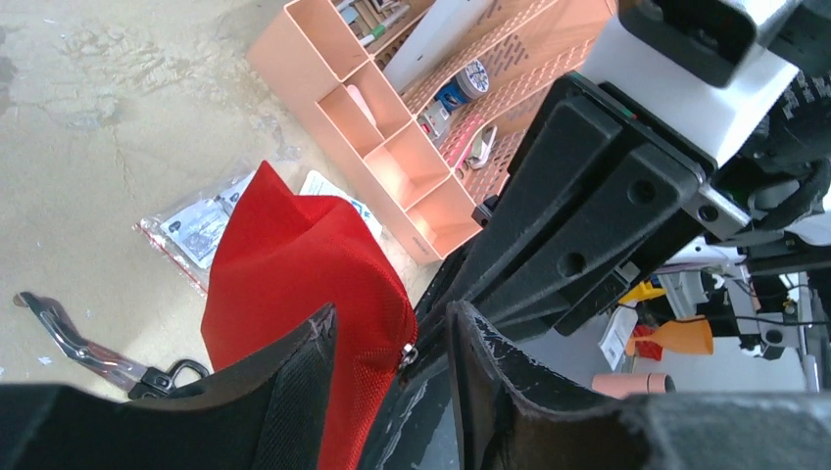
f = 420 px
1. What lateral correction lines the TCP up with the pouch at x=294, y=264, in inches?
1.9 in to the left
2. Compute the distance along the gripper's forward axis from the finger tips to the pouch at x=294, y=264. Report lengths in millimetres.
35 mm
